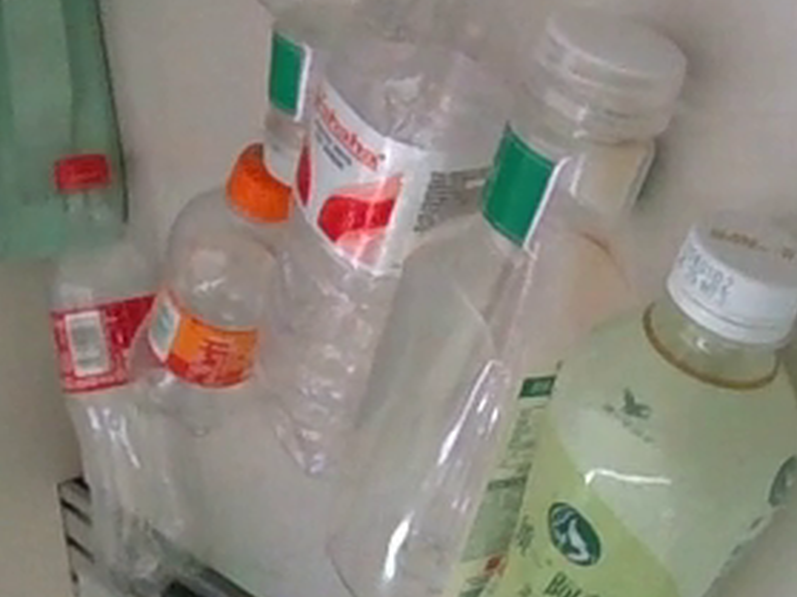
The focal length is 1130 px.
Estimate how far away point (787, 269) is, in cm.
25.4
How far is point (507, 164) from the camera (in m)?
0.303
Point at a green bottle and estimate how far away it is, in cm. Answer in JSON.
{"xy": [669, 447], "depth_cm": 26.0}
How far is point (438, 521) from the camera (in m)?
0.336
